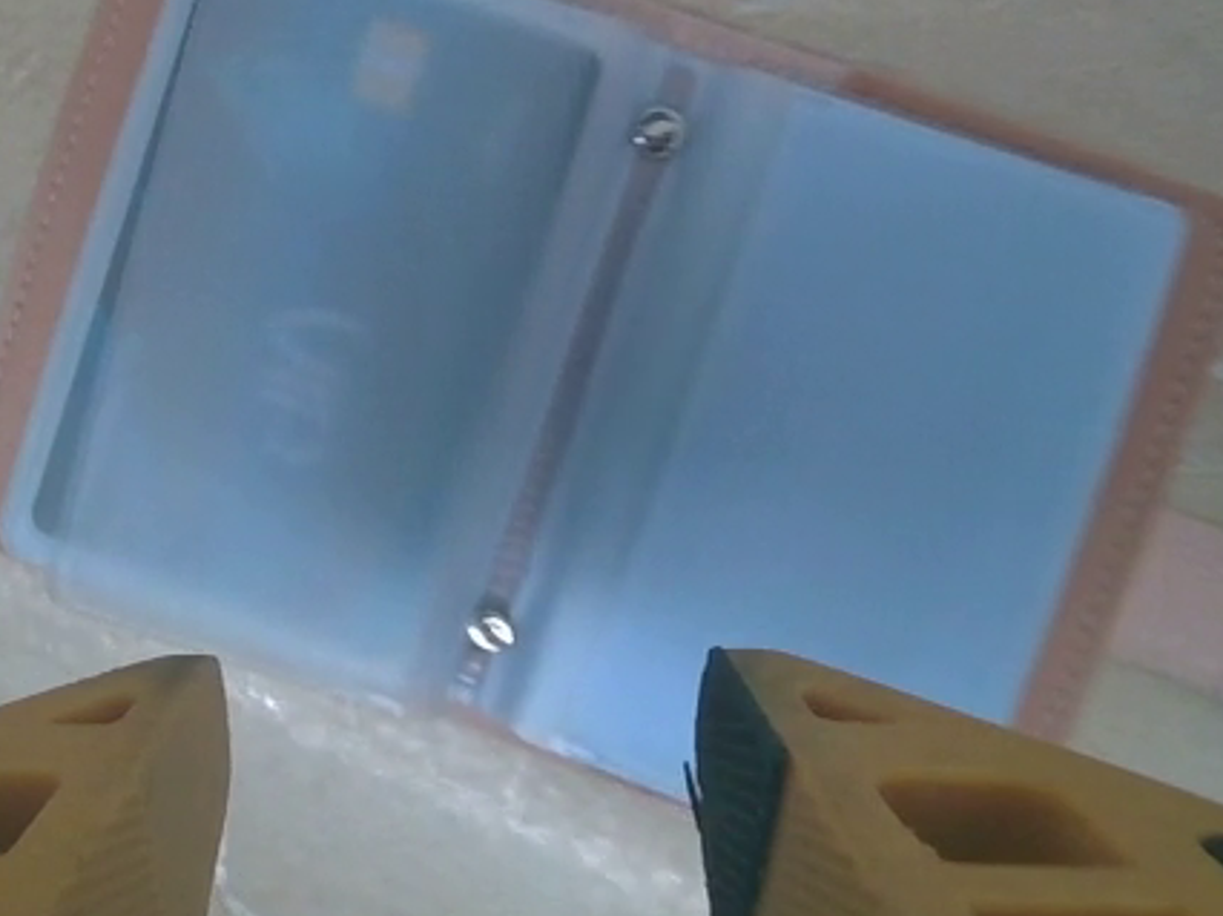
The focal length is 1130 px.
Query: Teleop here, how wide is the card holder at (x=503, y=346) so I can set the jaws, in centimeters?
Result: 10.3 centimeters
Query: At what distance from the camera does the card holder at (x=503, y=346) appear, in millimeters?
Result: About 155 millimeters from the camera.
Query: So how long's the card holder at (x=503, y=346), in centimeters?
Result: It measures roughly 16.3 centimeters.
